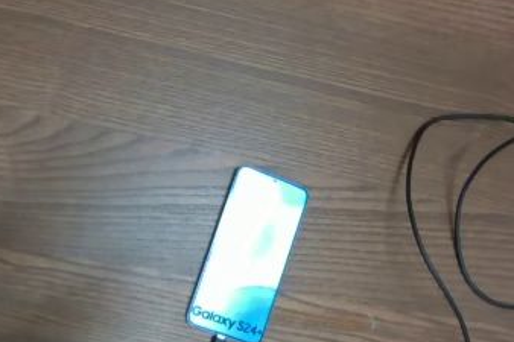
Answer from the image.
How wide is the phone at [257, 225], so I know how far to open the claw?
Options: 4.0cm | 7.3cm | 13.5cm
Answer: 7.3cm
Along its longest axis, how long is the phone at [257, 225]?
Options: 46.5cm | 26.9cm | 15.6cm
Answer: 15.6cm
